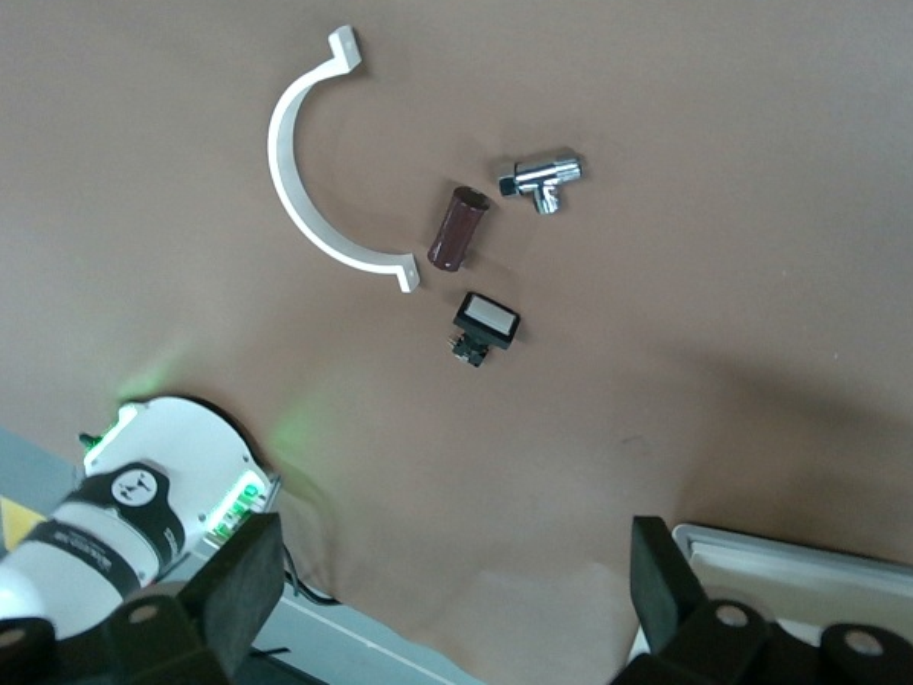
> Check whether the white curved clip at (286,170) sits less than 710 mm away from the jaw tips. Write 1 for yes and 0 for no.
1
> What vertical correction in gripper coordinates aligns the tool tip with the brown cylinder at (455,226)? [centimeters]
up 11.1 cm
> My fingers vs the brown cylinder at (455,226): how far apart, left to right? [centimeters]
left 1.8 cm
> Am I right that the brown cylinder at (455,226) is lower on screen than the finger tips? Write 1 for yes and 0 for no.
0
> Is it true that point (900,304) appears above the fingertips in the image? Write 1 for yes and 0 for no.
1
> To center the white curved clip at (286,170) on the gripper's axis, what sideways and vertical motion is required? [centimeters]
left 15.3 cm; up 15.7 cm
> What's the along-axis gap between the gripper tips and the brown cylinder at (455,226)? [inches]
11.4 in
